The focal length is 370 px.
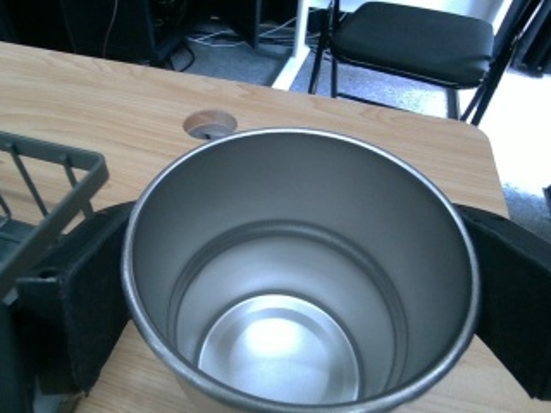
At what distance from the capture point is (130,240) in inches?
3.03

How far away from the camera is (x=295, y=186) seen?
0.111 meters

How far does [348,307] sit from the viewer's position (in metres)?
0.123

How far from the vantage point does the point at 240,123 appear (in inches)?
13.58

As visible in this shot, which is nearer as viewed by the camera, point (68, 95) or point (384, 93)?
point (68, 95)

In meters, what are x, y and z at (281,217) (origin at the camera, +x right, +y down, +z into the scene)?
(0.002, 0.004, 0.119)

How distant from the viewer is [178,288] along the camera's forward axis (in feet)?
0.340

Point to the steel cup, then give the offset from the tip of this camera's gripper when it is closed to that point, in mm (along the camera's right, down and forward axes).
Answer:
[300,284], offset (7, 18, 16)

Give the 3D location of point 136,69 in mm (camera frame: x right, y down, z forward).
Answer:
(-154, -153, 406)

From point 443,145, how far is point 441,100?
142.9 cm

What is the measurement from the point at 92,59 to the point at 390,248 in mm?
437

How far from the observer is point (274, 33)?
6.190 ft

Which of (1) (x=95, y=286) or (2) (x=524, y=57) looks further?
(2) (x=524, y=57)

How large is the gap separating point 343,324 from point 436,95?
1.723m

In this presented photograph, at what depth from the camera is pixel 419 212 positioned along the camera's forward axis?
9.6cm

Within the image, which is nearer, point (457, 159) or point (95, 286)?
point (95, 286)

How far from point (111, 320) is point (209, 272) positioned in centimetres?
4.4

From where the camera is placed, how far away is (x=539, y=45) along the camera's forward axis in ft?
5.681
